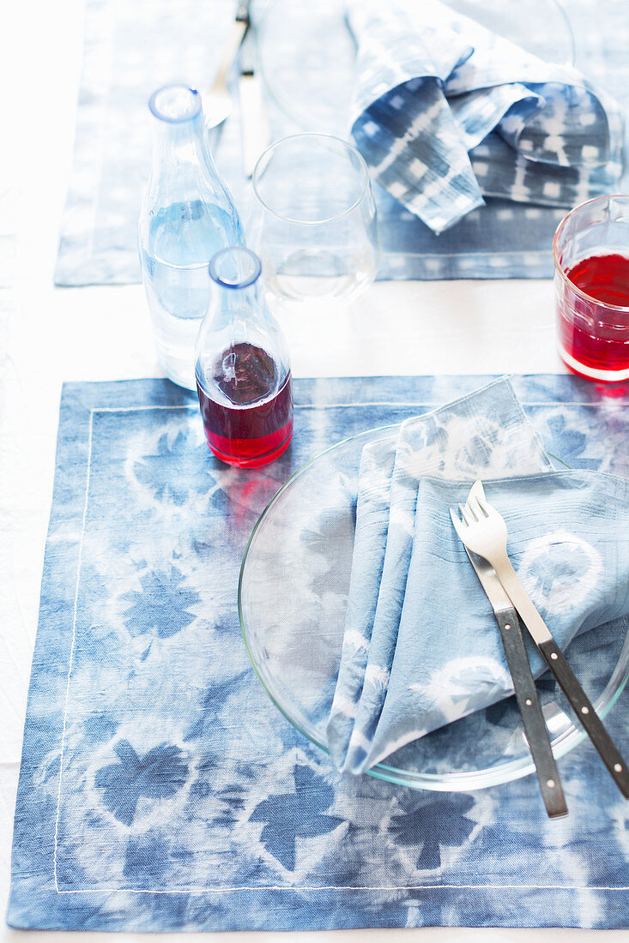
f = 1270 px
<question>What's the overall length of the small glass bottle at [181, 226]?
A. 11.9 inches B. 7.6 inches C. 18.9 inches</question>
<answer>B.</answer>
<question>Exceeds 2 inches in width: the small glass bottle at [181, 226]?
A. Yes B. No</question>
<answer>A.</answer>
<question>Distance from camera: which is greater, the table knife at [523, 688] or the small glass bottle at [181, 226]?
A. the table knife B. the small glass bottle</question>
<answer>B.</answer>
